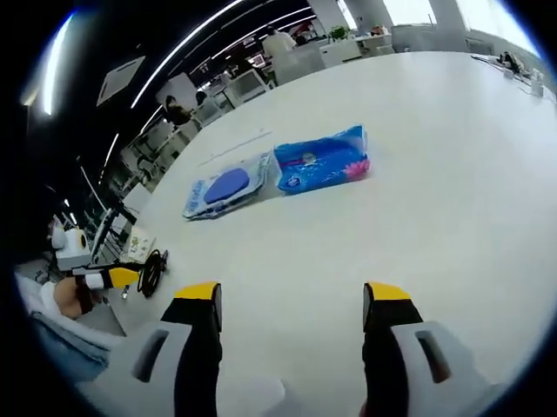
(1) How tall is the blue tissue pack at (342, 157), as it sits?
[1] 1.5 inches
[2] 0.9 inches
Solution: [1]
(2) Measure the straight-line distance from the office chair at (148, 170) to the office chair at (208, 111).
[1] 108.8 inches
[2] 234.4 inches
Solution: [1]
